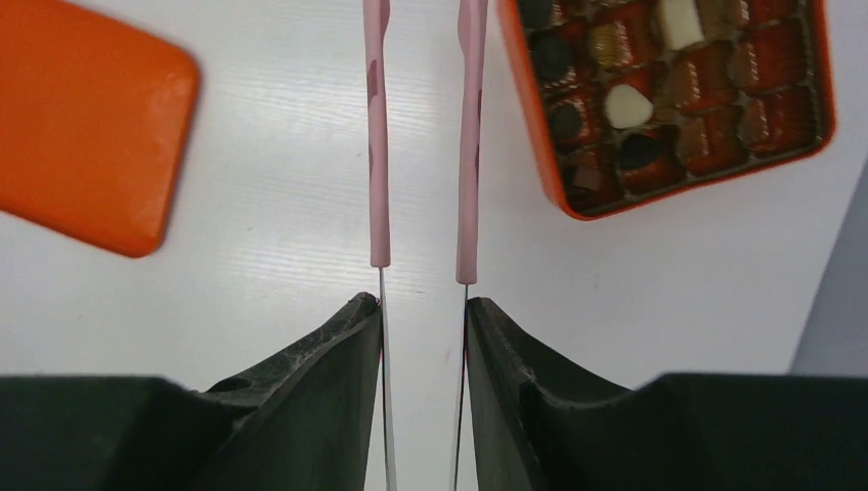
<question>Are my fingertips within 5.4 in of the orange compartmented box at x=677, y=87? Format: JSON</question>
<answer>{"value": false}</answer>
